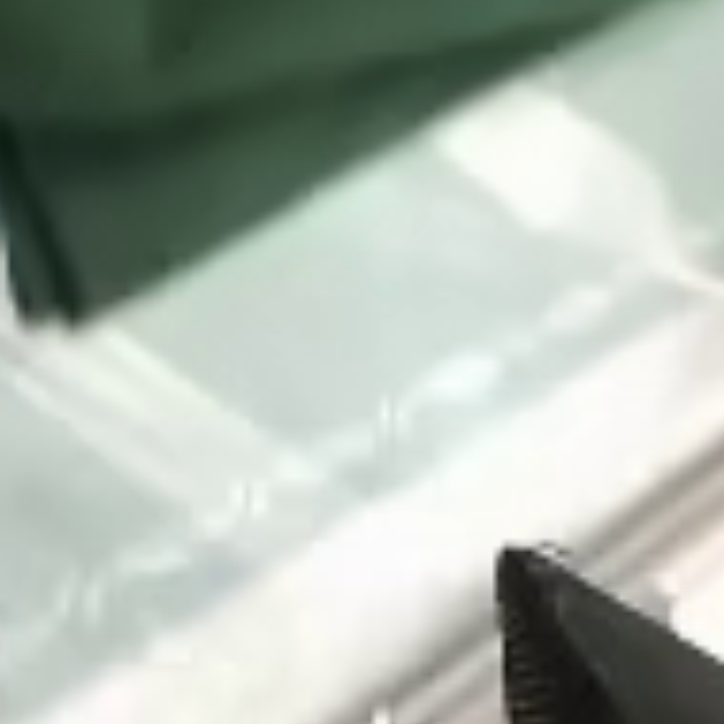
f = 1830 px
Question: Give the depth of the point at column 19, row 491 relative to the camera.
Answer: 9.4 inches

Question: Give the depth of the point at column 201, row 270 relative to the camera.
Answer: 9.7 inches

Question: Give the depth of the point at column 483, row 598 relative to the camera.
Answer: 14.3 inches

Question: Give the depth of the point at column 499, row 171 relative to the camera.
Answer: 11.6 inches

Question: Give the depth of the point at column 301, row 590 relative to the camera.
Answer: 12.1 inches

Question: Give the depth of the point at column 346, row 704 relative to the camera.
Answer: 13.3 inches

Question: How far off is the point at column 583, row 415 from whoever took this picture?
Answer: 14.2 inches

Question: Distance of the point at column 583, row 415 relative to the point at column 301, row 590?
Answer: 3.2 inches

